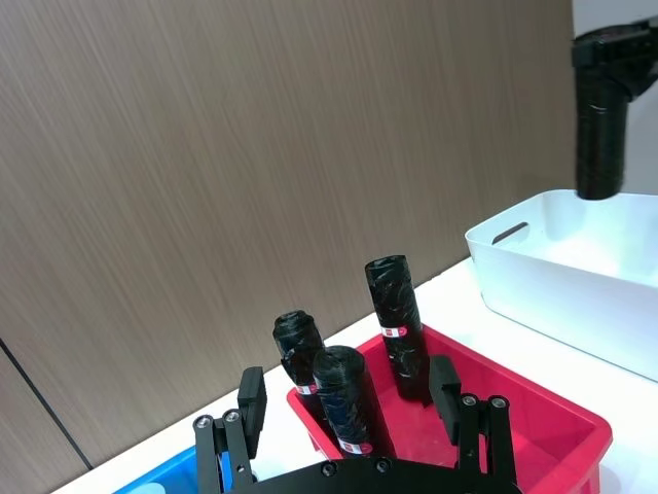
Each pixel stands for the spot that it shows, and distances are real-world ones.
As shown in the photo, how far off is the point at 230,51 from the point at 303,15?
0.368 ft

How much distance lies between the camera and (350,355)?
299mm

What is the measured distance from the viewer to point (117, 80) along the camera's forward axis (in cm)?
45.2

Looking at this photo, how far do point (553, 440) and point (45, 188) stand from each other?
1.826 ft

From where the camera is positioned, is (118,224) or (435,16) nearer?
(118,224)

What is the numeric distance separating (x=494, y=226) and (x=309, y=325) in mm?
341

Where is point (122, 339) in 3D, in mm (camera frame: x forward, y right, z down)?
(497, -257, 121)

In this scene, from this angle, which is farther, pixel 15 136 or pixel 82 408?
pixel 82 408

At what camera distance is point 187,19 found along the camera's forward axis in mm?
472

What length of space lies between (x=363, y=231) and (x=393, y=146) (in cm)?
13.8

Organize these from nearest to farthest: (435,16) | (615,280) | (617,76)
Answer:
1. (617,76)
2. (615,280)
3. (435,16)

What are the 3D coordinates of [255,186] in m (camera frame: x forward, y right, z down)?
(0.542, -0.101, -0.073)

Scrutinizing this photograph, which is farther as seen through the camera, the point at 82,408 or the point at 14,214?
the point at 82,408

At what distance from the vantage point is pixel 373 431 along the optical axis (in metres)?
0.306

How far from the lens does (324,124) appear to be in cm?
57.0

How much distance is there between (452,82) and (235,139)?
0.368 metres

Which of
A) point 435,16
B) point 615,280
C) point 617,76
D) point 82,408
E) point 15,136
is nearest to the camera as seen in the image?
point 617,76

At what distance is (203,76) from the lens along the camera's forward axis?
49.1 cm

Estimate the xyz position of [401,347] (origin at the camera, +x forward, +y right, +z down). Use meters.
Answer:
(0.432, 0.075, 0.113)

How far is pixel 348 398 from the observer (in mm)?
289

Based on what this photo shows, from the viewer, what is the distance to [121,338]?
496 mm

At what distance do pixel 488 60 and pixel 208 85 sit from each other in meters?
0.469

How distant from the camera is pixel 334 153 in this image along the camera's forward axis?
58.6cm
